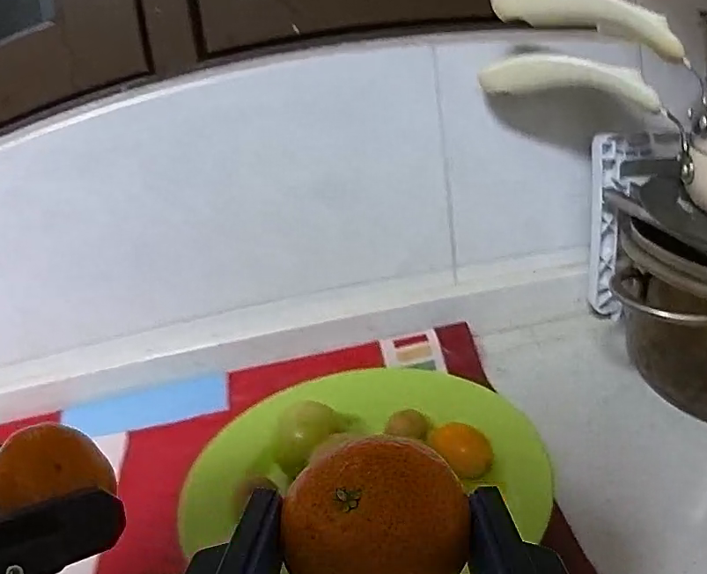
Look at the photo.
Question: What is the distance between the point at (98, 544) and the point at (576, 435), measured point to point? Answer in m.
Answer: Around 0.31 metres, point to point.

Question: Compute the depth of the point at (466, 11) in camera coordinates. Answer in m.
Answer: Looks like 0.43 metres.

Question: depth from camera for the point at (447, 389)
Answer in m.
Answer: The camera is 0.37 metres from the point at (447, 389).

